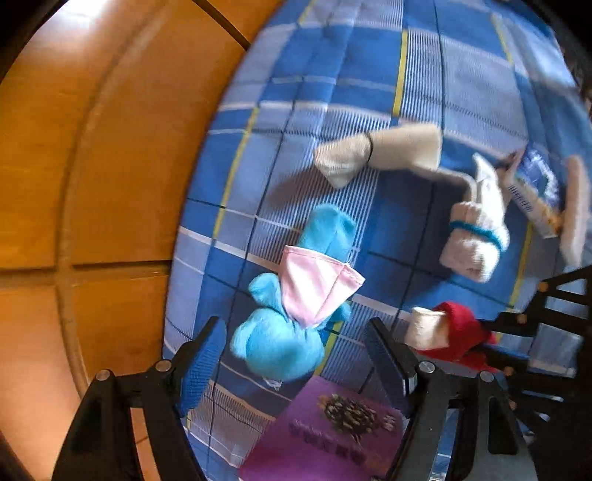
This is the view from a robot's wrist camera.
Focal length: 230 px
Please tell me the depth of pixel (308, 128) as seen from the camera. I'd say 7.8 inches.
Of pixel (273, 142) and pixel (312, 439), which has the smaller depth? Pixel (312, 439) is nearer the lens.
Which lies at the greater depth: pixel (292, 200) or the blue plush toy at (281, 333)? Pixel (292, 200) is the farther one.
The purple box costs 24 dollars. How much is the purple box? 24 dollars
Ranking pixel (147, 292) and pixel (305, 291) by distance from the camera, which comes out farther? Pixel (147, 292) is more distant.
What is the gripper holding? Nothing
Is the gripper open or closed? Open
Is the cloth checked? Yes
